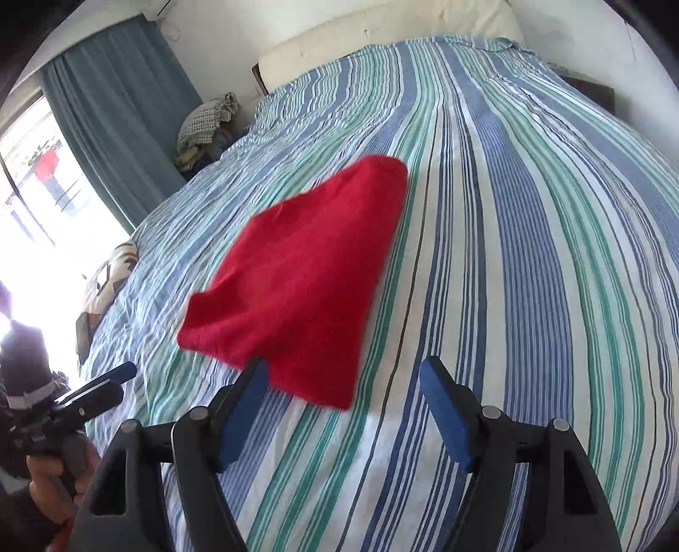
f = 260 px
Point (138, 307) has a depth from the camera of 42.1 cm.
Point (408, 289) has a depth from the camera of 19.3 cm.
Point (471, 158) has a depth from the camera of 26.8 cm.
